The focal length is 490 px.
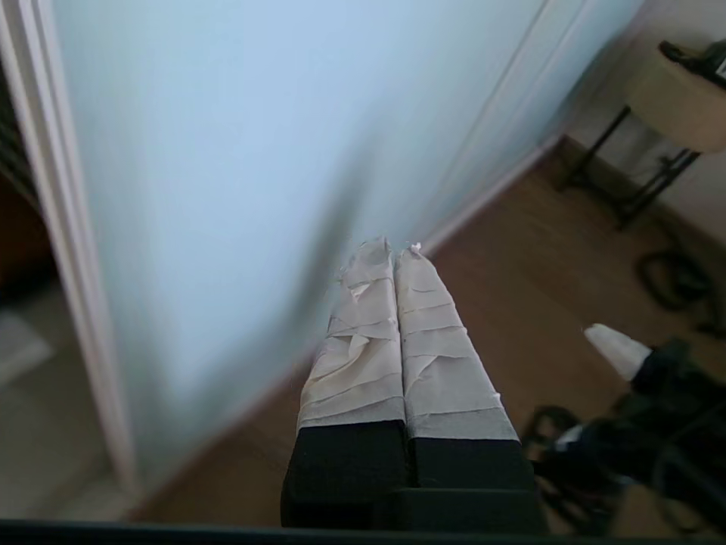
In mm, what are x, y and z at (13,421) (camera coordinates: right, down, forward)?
(-647, 276, 865)

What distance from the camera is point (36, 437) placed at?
2.840 feet

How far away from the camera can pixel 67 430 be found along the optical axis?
89.2 cm

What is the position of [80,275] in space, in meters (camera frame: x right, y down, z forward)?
(-0.223, 0.002, 0.375)

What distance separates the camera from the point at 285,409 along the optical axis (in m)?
1.176

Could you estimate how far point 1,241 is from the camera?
0.504 m

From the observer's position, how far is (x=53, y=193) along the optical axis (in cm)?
32.5

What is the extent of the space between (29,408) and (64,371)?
0.092 m

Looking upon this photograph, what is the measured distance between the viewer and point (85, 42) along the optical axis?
26.9 centimetres

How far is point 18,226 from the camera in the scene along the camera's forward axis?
0.520 meters

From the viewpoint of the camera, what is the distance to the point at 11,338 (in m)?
0.540

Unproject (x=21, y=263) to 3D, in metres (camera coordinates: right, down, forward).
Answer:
(-0.378, -0.010, 0.522)

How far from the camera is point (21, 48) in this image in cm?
25.7

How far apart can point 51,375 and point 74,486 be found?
0.745 feet
